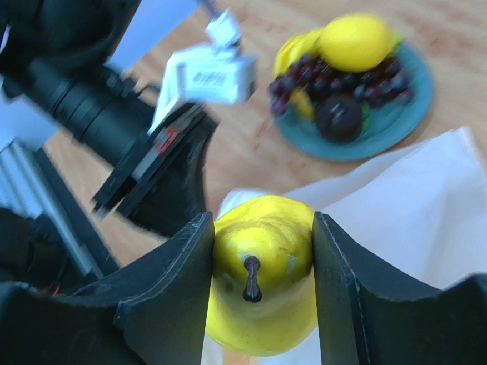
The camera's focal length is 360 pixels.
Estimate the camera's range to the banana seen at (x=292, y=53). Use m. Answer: Estimated at 0.487 meters.
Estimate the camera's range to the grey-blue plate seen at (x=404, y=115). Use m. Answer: Estimated at 0.465 meters.
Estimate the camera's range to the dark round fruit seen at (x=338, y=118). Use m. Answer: Estimated at 0.437 meters.
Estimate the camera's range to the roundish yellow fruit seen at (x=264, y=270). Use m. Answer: Estimated at 0.125 meters.
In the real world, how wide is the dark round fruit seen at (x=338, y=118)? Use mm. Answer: It's about 61 millimeters across.
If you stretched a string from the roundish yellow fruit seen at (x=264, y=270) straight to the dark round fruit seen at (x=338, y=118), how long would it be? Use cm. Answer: Around 34.3 centimeters.
